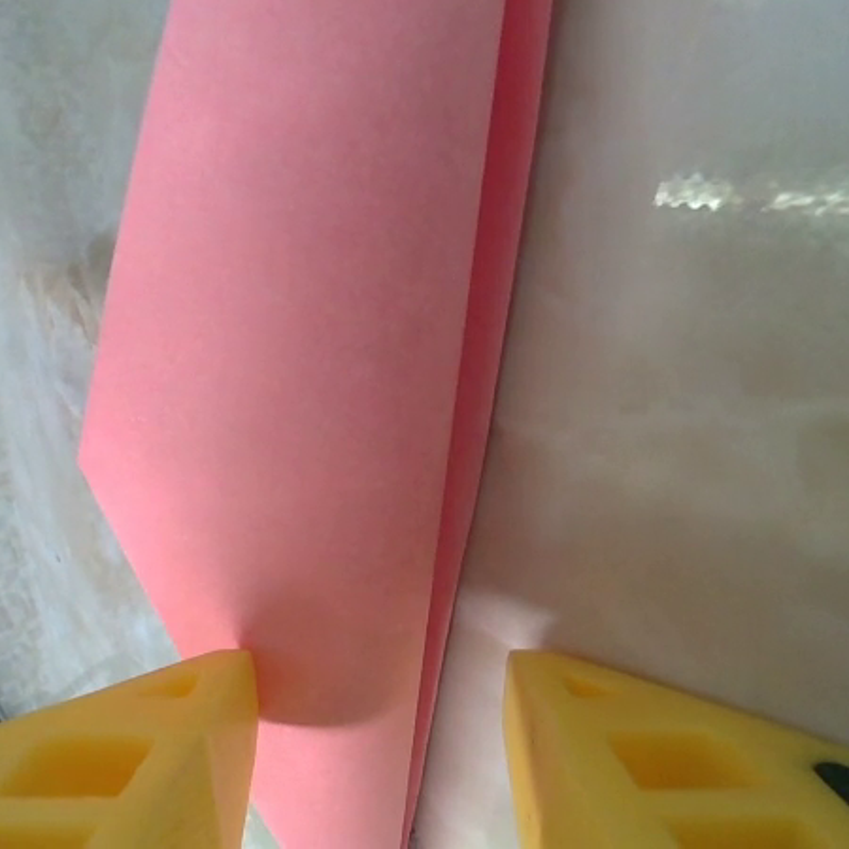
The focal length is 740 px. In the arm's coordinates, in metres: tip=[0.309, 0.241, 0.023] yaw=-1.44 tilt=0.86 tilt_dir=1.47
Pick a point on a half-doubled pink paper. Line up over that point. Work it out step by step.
Half-doubled pink paper: pixel (299, 353)
Spot straight below the gripper: (435, 655)
Offset right in the picture ≈ -0.015 m
Offset up in the picture ≈ 0.040 m
Picture right, in the arm's axes = (cos(yaw), sin(yaw)) = (cos(-1.44), sin(-1.44)) = (0.130, -0.991)
Picture up, in the arm's axes = (-sin(yaw), cos(yaw)) = (0.991, 0.130)
Move = offset right * picture right + offset up * picture up = -0.015 * (0.130, -0.991) + 0.040 * (0.991, 0.130) = (0.038, 0.020) m
Target = tip + move = (0.309, 0.241) + (0.038, 0.020) = (0.347, 0.261) m
Length of the move = sqrt(0.038^2 + 0.020^2) = 0.043 m
Already lined up (within 0.02 m)? 0.043 >= 0.02, so no
